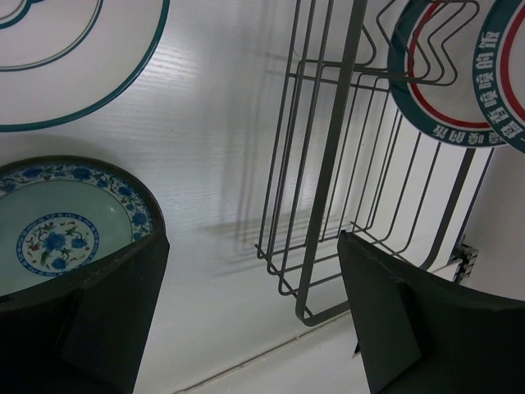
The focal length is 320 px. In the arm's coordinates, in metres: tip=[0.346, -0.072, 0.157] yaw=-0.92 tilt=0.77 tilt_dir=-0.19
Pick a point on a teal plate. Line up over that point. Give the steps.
Teal plate: at (71, 211)
Spot straight below the gripper: (148, 164)
Offset right in the image ≈ -0.060 m
Offset up in the image ≈ -0.025 m
Image right, in the arm's axes = (cos(yaw), sin(yaw)) = (cos(-0.92), sin(-0.92)) = (0.606, -0.796)
Image up, in the arm's axes = (-sin(yaw), cos(yaw)) = (0.796, 0.606)
Move = offset right × image right + offset up × image up = -0.060 × (0.606, -0.796) + (-0.025) × (0.796, 0.606) = (-0.056, 0.033) m
New position = tip + move = (0.346, -0.072) + (-0.056, 0.033) = (0.290, -0.039) m
Length of the move = √((-0.056)² + 0.033²) = 0.065 m
Already lined up (within 0.02 m)? 0.065 ≥ 0.02, so no
